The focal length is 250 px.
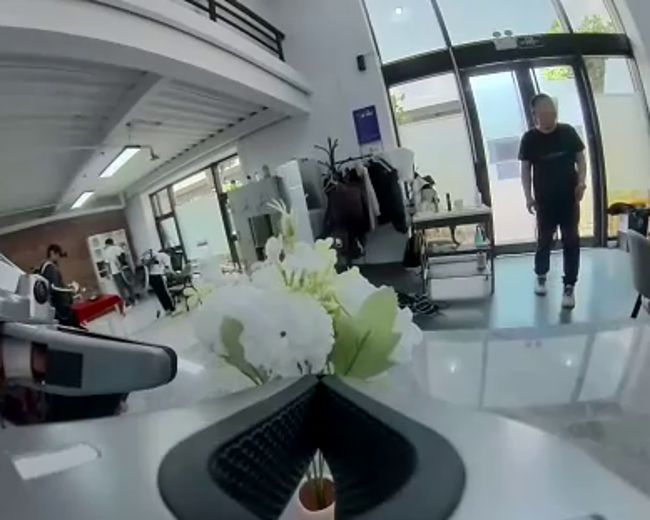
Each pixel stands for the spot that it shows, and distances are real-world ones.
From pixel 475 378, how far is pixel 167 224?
18.062 ft

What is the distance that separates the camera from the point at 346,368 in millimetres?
145

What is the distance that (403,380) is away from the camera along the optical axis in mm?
418

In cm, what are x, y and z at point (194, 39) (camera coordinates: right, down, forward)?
(-105.9, -178.4, 151.1)

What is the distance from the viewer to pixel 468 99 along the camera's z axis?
8.263 ft

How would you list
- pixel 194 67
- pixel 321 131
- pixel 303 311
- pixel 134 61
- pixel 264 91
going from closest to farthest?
pixel 303 311, pixel 134 61, pixel 194 67, pixel 264 91, pixel 321 131

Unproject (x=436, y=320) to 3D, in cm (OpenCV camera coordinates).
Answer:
(88.8, 48.1, 188.9)

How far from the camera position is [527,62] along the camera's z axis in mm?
2062

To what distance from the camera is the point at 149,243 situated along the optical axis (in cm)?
451.6

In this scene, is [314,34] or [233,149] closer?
[314,34]

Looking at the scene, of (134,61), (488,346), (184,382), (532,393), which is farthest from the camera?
(134,61)

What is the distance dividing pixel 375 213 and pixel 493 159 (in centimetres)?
166.1

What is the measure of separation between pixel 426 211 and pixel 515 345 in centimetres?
219.2

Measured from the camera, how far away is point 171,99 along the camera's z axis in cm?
226.7

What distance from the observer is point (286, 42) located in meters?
2.918

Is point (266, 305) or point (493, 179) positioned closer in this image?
point (266, 305)

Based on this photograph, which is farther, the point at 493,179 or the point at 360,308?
the point at 493,179

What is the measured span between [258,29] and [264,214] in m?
2.503

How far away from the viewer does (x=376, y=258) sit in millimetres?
3172

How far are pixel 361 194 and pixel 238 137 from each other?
2337 millimetres

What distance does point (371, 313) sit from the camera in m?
0.130

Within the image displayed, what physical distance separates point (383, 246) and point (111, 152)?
4014 millimetres

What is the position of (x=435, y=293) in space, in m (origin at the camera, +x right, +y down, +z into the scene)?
(1.096, 0.336, 2.389)
